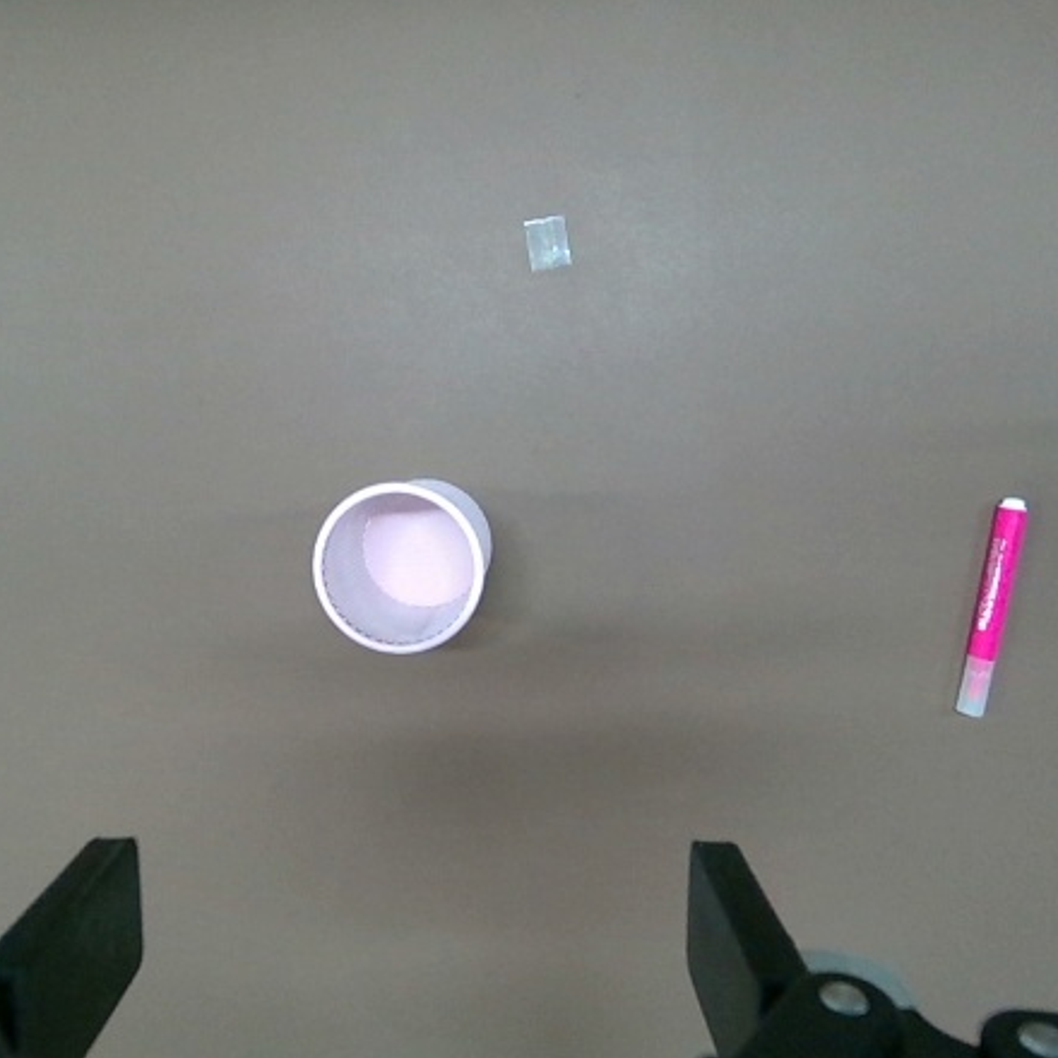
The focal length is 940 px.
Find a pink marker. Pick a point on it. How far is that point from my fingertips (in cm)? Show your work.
Where the fingertips would meet: pixel (417, 863), depth ~ 16.4 cm
Pink marker: pixel (989, 619), depth ~ 55.0 cm
Forward = object depth - fingertip depth = 55.0 - 16.4 = 38.6 cm
Right of the fingertips ~ 31.5 cm
Down from the fingertips ~ 0.2 cm
Total distance = sqrt(forward**2 + right**2 + down**2) = sqrt(38.6**2 + 31.5**2 + 0.2**2) = 49.8 cm
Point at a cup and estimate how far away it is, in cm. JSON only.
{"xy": [402, 549], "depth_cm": 57.4}
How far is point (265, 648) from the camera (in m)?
0.593
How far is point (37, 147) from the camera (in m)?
0.569
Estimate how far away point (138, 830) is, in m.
0.613
